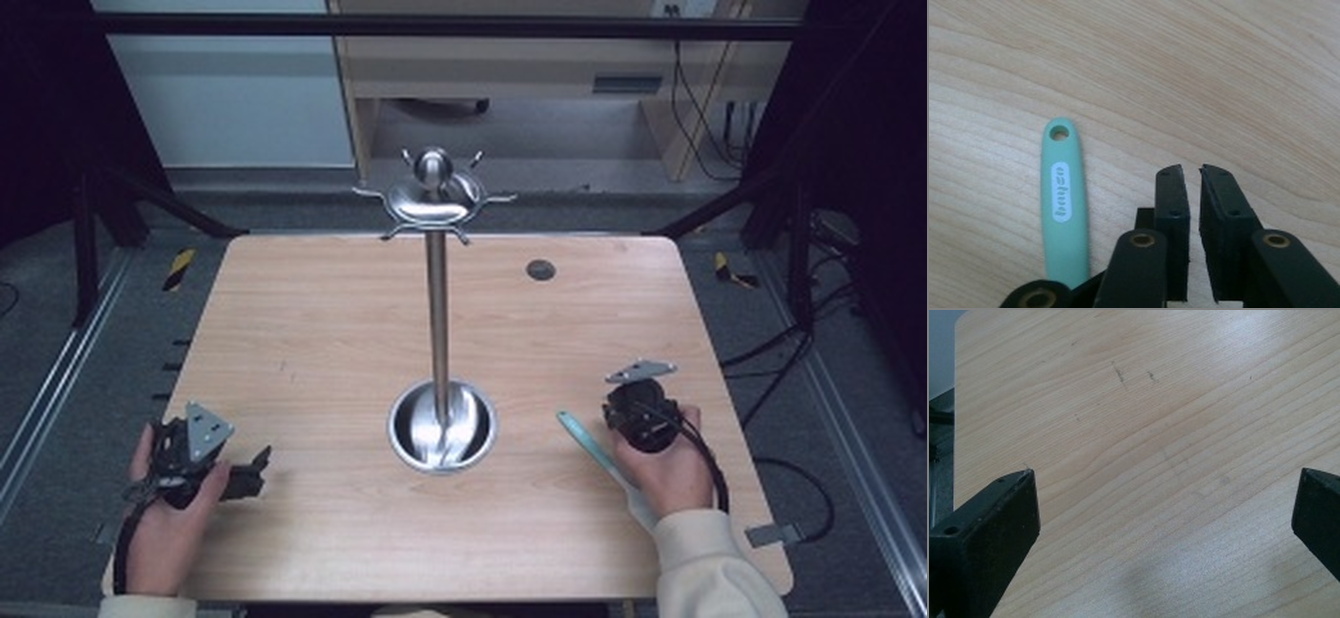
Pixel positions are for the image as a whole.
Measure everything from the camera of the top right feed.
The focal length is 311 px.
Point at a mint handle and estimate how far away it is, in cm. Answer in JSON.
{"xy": [1062, 207], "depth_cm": 12.1}
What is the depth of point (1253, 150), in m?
0.149
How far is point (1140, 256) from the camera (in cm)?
6.4
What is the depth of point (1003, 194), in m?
0.127
